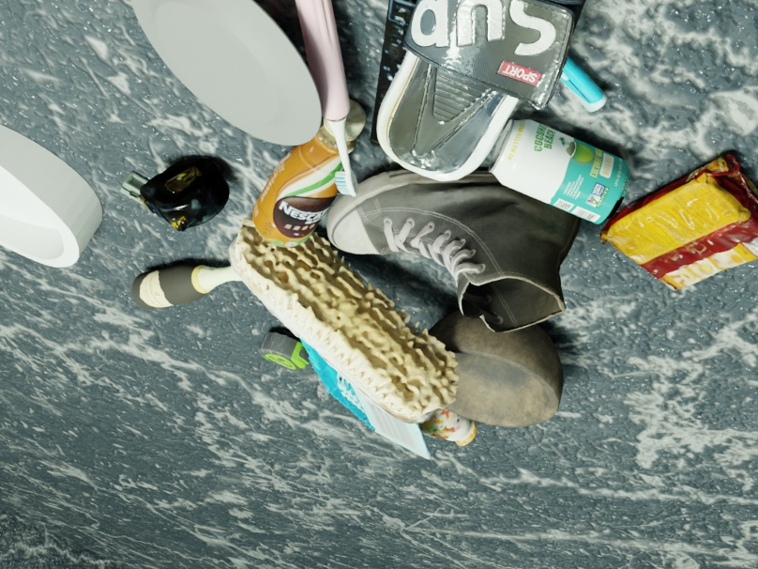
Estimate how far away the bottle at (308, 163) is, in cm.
75.7
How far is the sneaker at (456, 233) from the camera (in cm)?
73.4
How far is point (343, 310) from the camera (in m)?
0.819
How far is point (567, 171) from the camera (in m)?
0.645
